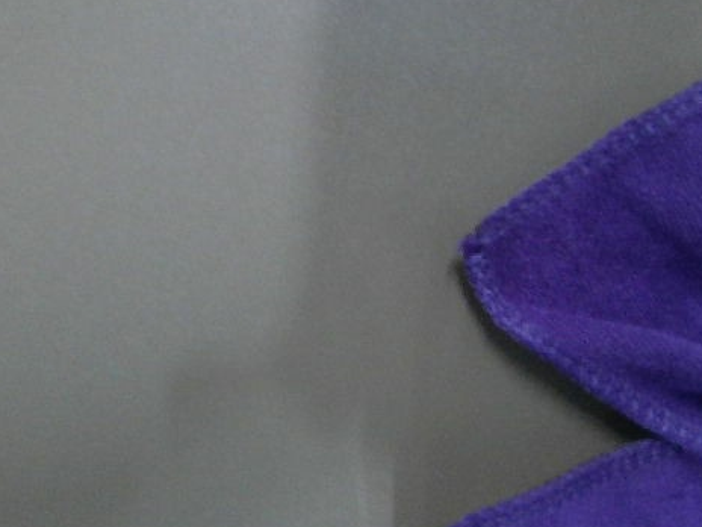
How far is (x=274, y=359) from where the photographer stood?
0.577ft

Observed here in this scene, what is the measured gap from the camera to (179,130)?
17.0 centimetres

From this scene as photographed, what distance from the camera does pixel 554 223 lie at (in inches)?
6.90

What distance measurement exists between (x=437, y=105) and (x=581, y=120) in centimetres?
3.7

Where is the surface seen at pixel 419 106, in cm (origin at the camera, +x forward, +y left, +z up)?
(17.3, -1.7, 3.9)

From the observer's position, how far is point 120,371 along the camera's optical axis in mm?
174

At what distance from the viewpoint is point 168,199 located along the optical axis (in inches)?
6.75

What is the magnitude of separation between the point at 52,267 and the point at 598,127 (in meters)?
0.140

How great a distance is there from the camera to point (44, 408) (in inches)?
6.85

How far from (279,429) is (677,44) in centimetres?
14.0

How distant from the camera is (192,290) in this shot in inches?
6.84

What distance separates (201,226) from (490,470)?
0.317 ft

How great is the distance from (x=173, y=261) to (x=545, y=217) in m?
0.093

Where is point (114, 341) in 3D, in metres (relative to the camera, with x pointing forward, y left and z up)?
(0.174, 0.058, -0.019)

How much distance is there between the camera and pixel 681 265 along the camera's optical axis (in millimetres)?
174

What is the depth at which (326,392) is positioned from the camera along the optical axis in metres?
0.177

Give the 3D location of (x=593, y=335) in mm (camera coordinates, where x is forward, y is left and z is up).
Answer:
(175, -61, -18)
